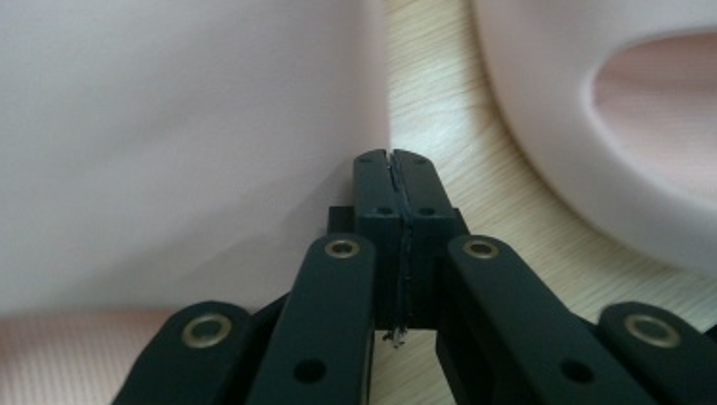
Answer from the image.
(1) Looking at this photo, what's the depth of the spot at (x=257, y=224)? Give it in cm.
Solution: I'd say 13.5 cm.
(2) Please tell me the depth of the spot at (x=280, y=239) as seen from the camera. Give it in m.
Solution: Around 0.134 m.
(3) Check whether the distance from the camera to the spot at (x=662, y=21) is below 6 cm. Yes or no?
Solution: No.
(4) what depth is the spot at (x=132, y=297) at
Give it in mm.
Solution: That's 124 mm.
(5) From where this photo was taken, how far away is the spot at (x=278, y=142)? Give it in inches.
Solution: I'd say 5.7 in.
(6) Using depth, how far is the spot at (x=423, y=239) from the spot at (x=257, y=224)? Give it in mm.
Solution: Straight line: 68 mm.
